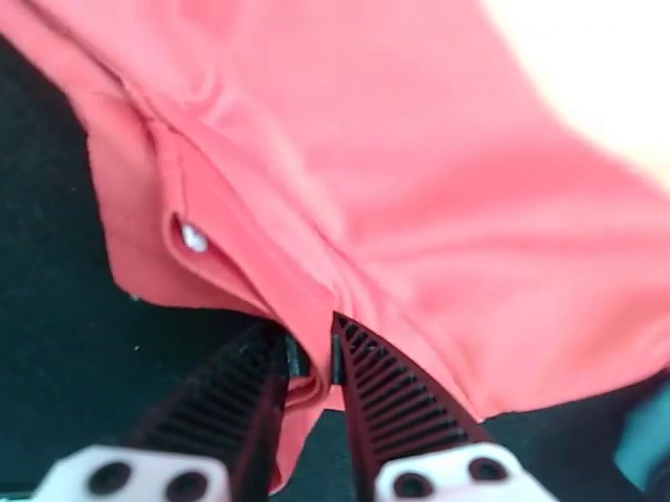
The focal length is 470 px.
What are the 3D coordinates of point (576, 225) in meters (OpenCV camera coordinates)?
(0.077, -0.006, 0.149)

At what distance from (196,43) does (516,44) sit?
8.6 centimetres

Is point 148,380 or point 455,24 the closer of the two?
point 455,24

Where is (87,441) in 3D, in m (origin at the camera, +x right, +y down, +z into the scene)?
(-0.099, 0.081, 0.195)

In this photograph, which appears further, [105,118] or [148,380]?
[148,380]

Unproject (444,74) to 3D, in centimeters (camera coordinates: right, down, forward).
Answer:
(3.2, -4.7, 13.3)

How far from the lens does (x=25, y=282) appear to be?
166 mm

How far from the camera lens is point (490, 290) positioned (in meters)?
0.157

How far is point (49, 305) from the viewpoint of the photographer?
0.555ft

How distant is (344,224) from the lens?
0.477 feet

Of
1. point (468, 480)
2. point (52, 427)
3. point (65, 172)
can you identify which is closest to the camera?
point (468, 480)

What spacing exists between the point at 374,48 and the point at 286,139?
0.034 m

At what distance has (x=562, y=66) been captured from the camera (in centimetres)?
13.1

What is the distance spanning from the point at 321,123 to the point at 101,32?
0.200 ft

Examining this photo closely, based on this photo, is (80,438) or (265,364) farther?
(80,438)

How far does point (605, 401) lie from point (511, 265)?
0.250ft

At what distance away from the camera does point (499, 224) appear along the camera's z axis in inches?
5.82

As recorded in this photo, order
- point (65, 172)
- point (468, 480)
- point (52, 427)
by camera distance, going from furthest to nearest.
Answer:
point (52, 427) → point (65, 172) → point (468, 480)

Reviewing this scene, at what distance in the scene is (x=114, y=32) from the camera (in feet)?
0.401

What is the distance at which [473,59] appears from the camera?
0.131 meters

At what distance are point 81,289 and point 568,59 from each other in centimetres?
17.0

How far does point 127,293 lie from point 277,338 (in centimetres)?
7.5

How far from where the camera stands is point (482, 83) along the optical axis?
13.3cm
